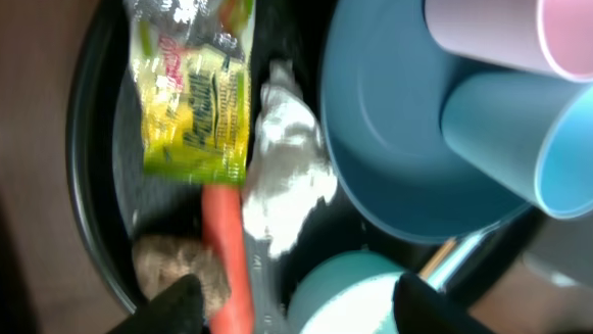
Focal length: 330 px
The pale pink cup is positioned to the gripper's right.
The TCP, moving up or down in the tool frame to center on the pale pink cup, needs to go 2.8 in up.
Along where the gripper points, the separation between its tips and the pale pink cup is 3.9 in.
